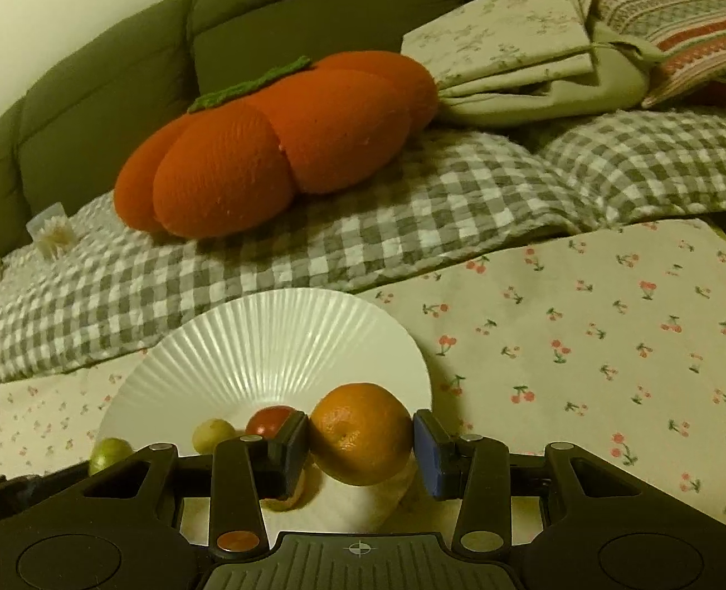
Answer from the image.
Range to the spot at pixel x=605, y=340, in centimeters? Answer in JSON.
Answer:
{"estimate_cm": 22.7}
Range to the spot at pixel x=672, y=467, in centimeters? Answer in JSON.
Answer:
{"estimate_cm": 15.1}
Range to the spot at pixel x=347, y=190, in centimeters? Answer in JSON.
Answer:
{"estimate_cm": 37.0}
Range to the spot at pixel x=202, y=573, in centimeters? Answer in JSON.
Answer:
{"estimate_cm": 4.7}
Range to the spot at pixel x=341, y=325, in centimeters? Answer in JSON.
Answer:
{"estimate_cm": 26.3}
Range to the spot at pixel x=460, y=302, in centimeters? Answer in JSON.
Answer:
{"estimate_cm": 28.4}
